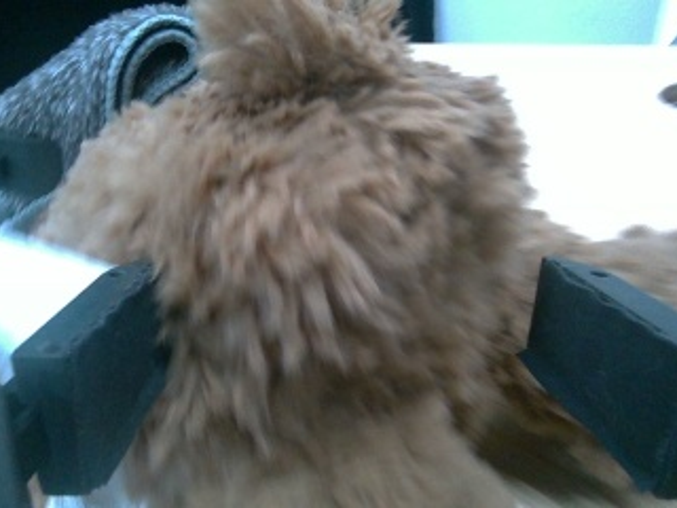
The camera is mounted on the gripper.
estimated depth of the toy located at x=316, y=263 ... 8 cm
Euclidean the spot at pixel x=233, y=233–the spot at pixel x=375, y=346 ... 3 cm
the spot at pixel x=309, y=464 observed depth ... 9 cm
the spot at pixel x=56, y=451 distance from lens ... 6 cm
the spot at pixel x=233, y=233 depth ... 8 cm
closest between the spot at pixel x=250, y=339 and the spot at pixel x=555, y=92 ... the spot at pixel x=250, y=339
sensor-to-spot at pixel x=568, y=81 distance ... 38 cm
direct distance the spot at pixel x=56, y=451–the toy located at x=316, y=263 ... 5 cm
